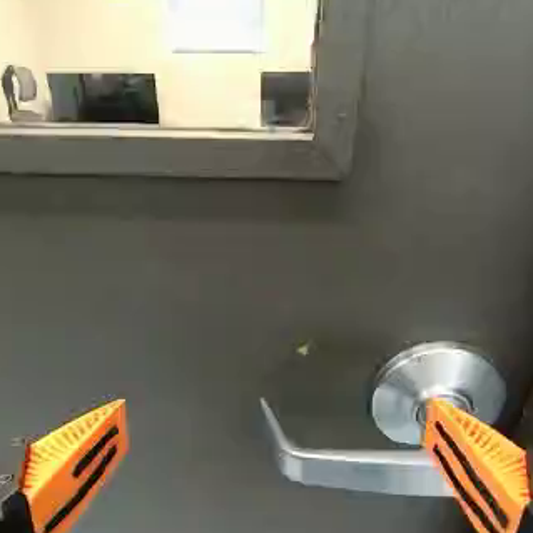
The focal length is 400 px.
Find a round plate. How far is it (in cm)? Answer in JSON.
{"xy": [428, 371], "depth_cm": 25.3}
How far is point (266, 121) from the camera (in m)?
0.202
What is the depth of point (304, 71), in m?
0.192
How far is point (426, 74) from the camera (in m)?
0.187
